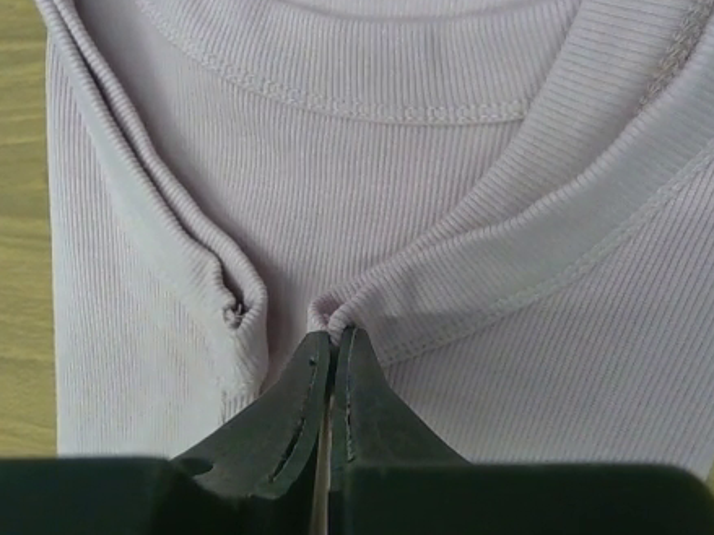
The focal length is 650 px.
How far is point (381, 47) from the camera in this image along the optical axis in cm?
15.3

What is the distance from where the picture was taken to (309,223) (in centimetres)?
17.0

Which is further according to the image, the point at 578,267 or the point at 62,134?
the point at 62,134

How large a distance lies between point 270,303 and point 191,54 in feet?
0.231

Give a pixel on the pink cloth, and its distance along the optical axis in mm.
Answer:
(374,145), 160 mm

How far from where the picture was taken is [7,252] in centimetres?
22.8

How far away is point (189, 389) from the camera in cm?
19.3

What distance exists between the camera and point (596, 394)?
15.0 centimetres

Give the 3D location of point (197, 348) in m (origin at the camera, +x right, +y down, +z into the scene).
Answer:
(-0.046, 0.024, 0.188)

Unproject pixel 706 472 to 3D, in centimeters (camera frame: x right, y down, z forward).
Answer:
(8.1, 4.8, 14.8)

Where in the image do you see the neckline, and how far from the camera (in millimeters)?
(391,287), 152 millimeters

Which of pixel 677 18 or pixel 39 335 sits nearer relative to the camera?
pixel 677 18

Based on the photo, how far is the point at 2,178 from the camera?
0.221m

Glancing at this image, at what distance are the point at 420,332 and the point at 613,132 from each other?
0.063m

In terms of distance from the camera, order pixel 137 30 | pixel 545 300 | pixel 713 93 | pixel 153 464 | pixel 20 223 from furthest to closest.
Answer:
pixel 20 223, pixel 137 30, pixel 545 300, pixel 713 93, pixel 153 464

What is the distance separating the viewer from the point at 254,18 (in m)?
0.163

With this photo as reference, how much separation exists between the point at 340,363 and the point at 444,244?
4.1cm

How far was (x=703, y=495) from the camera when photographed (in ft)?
0.109

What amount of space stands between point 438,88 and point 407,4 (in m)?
0.021
